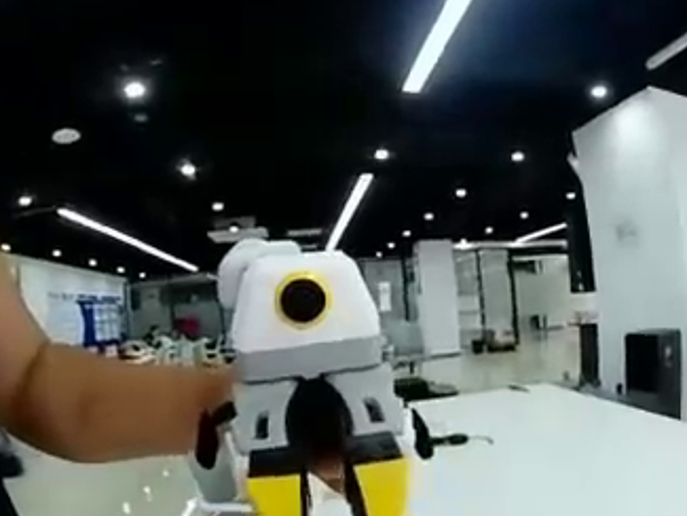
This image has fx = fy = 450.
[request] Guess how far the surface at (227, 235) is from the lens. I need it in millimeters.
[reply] 5492
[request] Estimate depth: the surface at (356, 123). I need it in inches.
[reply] 145.7
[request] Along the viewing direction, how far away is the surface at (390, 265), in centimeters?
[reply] 578.4
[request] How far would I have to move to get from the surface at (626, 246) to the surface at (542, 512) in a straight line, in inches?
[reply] 111.7
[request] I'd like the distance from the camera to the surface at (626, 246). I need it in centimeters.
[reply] 286.2
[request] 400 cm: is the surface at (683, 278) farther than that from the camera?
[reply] no
